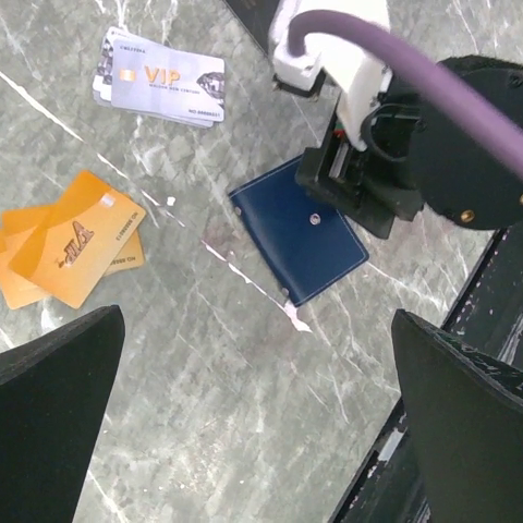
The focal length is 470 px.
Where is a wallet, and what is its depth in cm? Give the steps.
Position in the image: (304, 236)
Edge pixels: (264, 175), (333, 282)
Size in the image = √((333 − 264)² + (282 − 175)²) = 127 px
True size ≈ 10.2 cm
Distance from the camera = focal length × true size / size in the image = 470 × 10.2 / 127 = 37.7 cm
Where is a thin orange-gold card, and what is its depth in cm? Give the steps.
Position in the image: (63, 258)
Edge pixels: (41, 288), (114, 189)
Size in the image = √((114 − 41)² + (288 − 189)²) = 123 px
True size ≈ 8.5 cm
Distance from the camera = focal length × true size / size in the image = 470 × 8.5 / 123 = 32.5 cm
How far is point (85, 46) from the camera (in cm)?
34.8
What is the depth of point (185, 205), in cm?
36.2
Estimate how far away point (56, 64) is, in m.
0.339
